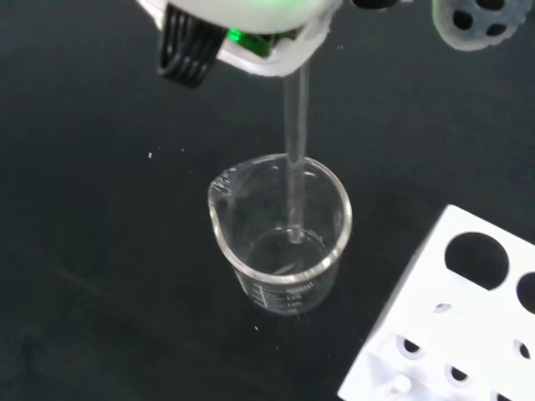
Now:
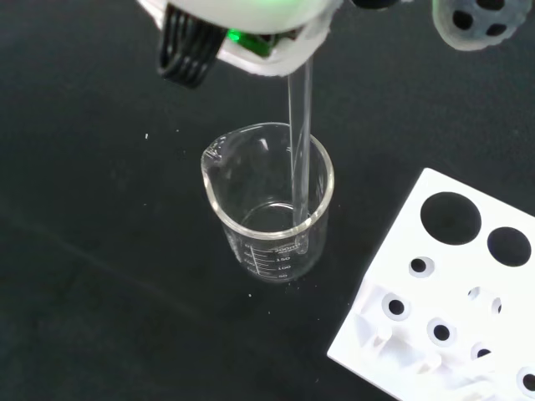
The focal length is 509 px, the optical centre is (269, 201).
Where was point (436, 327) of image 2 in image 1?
[454, 367]
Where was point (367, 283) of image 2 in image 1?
[384, 331]
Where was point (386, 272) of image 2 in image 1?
[407, 321]
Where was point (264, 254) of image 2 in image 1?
[273, 293]
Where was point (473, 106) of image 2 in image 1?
[493, 127]
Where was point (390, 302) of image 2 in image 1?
[406, 341]
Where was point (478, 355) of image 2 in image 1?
[498, 399]
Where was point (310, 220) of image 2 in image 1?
[329, 260]
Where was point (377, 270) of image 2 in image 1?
[397, 318]
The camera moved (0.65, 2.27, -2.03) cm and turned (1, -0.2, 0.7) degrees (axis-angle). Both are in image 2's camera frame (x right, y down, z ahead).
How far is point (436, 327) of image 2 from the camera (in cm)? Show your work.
Same point in image 1: (454, 367)
Lens distortion: small
With the camera's turn undone = (454, 367) rotated by (-1, 0.2, -0.7) degrees = (459, 375)
Parallax in y = 375 - 327 = 48 px
Pixels from centre = 375 - 201 = 174 px
Depth = (focal length × move down - pixels from centre × move ahead) / parallax = (509 × 2.27 - 174 × (-2.03)) / 48 = (1155.43 - (-353.22)) / 48 = 1508.65 / 48 = 31.4 cm
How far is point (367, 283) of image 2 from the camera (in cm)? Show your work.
Same point in image 1: (384, 331)
Lens distortion: small
With the camera's turn undone = (384, 331) rotated by (-1, 0.2, -0.7) degrees = (388, 339)
Parallax in y = 339 - 283 = 56 px
Pixels from centre = 339 - 201 = 138 px
Depth = (focal length × move down - pixels from centre × move ahead) / parallax = (509 × 2.27 - 138 × (-2.03)) / 56 = (1155.43 - (-280.14)) / 56 = 1435.57 / 56 = 25.6 cm
